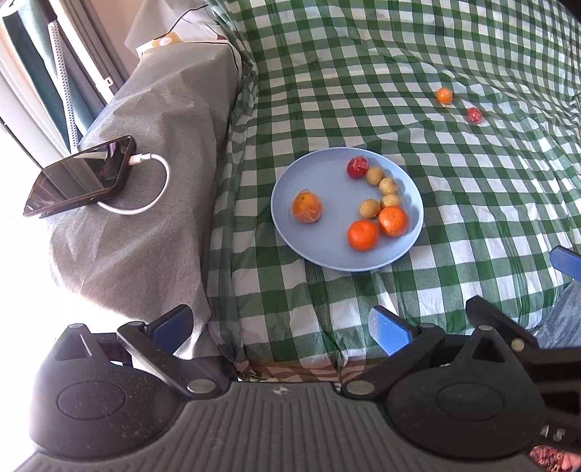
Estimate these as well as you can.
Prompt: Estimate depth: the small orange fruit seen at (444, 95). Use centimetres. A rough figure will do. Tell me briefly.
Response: I'd estimate 43 centimetres.

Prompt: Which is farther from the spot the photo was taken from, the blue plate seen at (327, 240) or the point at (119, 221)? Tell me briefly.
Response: I'd go with the blue plate seen at (327, 240).

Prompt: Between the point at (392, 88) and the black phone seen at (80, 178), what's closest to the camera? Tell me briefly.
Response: That's the black phone seen at (80, 178).

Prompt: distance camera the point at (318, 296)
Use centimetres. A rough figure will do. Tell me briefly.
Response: The camera is 30 centimetres from the point at (318, 296).

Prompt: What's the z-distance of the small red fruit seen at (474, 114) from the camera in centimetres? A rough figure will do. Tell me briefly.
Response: About 40 centimetres from the camera.

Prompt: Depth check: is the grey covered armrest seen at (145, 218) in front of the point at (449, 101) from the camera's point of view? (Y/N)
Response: Y

